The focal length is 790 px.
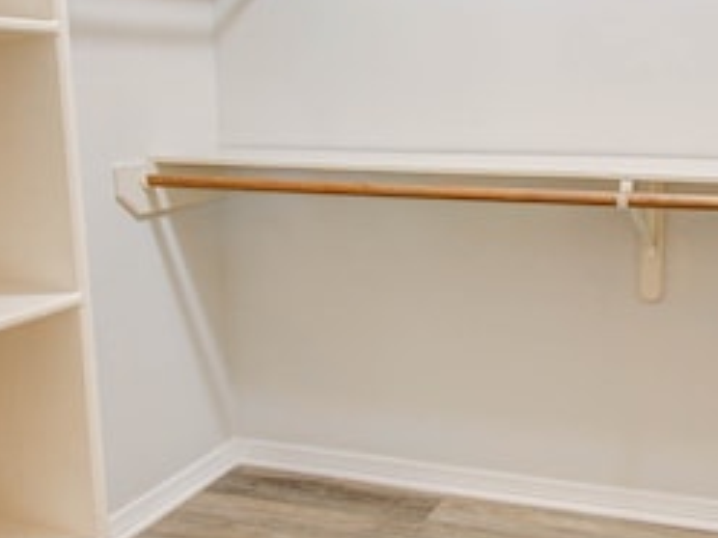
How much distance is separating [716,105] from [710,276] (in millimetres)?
437

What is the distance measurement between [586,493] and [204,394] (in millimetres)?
1156

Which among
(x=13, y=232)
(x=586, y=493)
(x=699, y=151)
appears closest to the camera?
(x=13, y=232)

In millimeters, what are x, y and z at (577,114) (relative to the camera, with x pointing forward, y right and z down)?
(1949, 562, -397)

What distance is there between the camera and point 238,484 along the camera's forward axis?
257 cm

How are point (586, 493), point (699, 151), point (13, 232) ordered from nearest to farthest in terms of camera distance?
point (13, 232) → point (699, 151) → point (586, 493)

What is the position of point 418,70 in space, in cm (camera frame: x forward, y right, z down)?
(215, 17, -54)

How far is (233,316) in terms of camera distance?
263 centimetres

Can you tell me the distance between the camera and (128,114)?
87.8 inches

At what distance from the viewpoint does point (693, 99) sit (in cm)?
179

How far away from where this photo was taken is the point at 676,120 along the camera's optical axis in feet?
5.98

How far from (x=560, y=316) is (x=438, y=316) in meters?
0.36

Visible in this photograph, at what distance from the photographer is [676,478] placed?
202cm

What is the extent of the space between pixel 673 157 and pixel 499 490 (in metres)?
1.08

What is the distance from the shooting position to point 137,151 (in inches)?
89.4

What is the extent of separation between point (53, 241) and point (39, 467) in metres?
0.38

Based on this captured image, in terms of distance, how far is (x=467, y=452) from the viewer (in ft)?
7.63

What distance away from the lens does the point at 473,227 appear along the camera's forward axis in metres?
2.17

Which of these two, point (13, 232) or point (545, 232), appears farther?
point (545, 232)

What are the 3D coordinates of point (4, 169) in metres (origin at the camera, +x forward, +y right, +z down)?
(1.41, -0.51, -0.16)

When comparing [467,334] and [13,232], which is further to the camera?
[467,334]

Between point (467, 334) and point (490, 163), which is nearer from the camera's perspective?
point (490, 163)

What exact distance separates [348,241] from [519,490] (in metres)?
0.86
